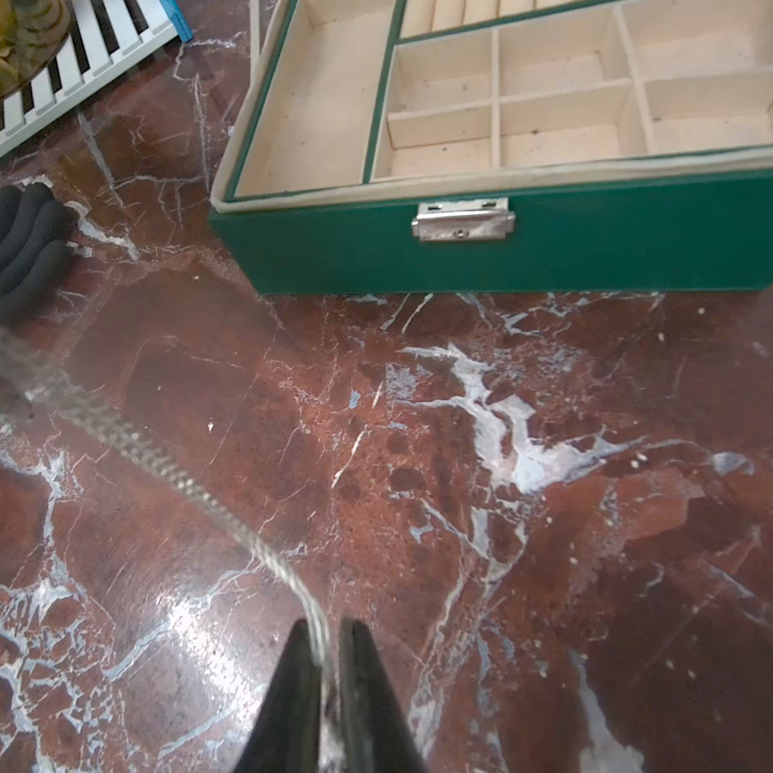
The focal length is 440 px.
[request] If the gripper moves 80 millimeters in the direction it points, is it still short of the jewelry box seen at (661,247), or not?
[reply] yes
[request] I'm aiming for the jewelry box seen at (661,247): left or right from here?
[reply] right
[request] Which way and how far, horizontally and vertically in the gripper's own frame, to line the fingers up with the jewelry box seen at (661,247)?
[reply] right: 126 millimeters; up: 59 millimeters
